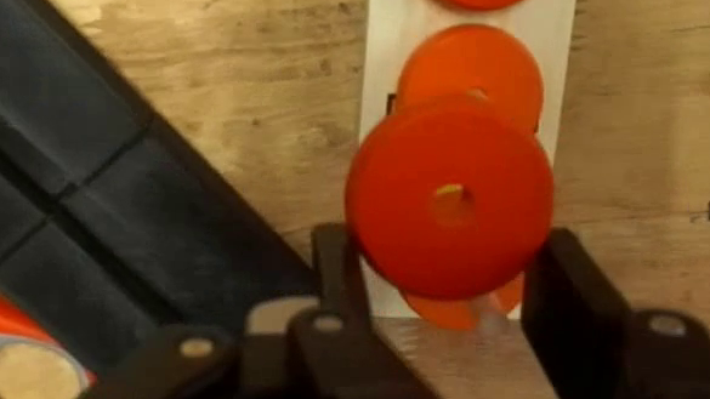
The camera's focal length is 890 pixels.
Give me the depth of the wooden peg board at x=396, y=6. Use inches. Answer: approx. 8.9 in
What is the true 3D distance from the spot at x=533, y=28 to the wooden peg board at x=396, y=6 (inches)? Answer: approx. 1.4 in
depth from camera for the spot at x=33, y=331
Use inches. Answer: approx. 9.8 in
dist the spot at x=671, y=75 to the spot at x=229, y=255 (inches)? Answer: approx. 5.2 in
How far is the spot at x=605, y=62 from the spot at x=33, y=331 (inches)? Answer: approx. 7.0 in
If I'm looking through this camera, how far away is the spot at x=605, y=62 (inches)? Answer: approx. 9.8 in
